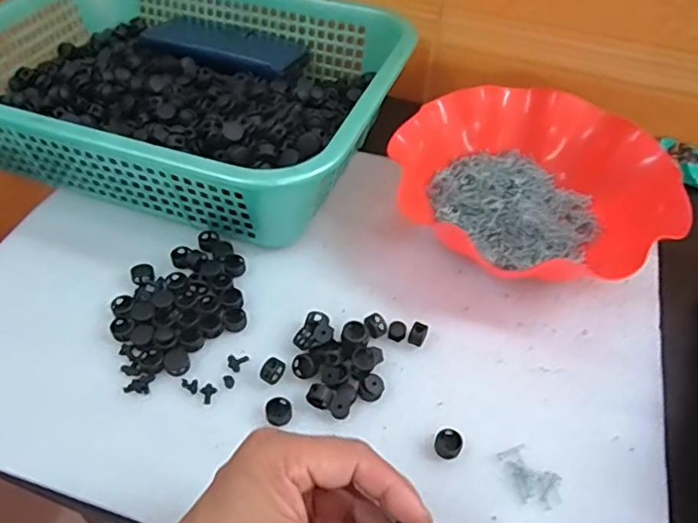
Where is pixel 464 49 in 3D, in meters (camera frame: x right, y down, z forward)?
(0.120, -0.222, 0.622)

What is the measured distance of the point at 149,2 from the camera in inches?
26.23

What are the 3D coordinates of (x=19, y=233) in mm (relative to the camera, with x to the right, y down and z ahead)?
(-276, -23, 499)

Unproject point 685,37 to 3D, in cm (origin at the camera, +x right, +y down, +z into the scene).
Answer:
(30.6, -20.3, 54.2)

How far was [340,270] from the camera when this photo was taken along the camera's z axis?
487 millimetres

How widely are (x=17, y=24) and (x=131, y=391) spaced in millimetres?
411

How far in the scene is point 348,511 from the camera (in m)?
0.294

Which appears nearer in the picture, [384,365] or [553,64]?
[384,365]

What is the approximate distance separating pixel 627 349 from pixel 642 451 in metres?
0.082

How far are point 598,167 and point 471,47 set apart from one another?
18.9 cm

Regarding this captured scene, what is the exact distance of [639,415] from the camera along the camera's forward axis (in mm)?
406

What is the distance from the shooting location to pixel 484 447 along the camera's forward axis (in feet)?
1.266

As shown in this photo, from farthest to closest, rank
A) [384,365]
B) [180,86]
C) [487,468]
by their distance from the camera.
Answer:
[180,86], [384,365], [487,468]

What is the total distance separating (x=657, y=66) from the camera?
1.869 feet

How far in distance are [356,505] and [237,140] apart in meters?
0.297

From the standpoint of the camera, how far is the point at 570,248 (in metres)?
0.491

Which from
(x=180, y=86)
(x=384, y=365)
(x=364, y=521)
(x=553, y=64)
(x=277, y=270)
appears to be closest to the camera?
(x=364, y=521)

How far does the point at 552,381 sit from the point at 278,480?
0.790ft

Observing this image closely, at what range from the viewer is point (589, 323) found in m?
0.459

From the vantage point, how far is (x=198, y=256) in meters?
0.474

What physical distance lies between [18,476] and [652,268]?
0.498m

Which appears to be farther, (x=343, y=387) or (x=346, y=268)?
(x=346, y=268)

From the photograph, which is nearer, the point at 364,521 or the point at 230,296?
the point at 364,521
